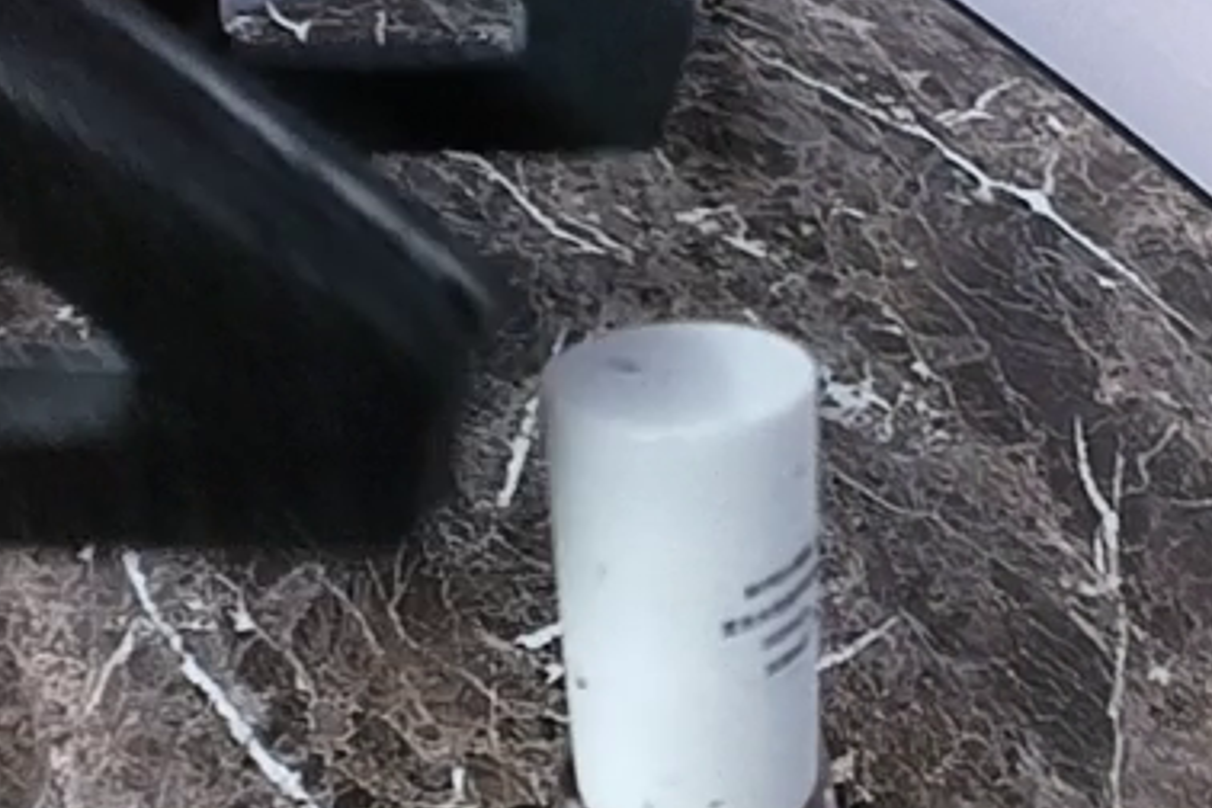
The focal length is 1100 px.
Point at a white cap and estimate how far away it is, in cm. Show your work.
Location: (678, 421)
Endpoints: (560, 589), (817, 587)
Size in pixels = sqrt((817 - 560)^2 + (589 - 587)^2) = 257 px
Physical size ≈ 1.4 cm
Depth = focal length * physical size / size in pixels = 1100 * 1.4 / 257 = 6.0 cm
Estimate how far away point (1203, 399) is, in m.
0.440
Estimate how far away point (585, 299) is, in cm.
45.7
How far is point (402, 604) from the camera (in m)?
0.356
